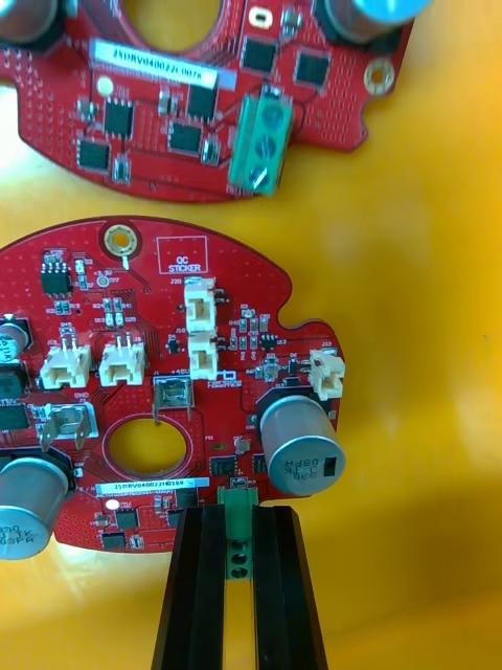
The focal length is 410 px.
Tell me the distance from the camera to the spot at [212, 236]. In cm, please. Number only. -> 8.3
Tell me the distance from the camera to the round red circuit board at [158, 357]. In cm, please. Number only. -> 9.1
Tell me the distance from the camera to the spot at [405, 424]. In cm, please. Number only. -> 11.3
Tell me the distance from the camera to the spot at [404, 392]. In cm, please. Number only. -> 11.0
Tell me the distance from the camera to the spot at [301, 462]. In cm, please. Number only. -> 8.8
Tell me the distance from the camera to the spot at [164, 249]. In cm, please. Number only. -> 8.3
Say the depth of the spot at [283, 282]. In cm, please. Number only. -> 8.9
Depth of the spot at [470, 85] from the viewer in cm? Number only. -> 9.0
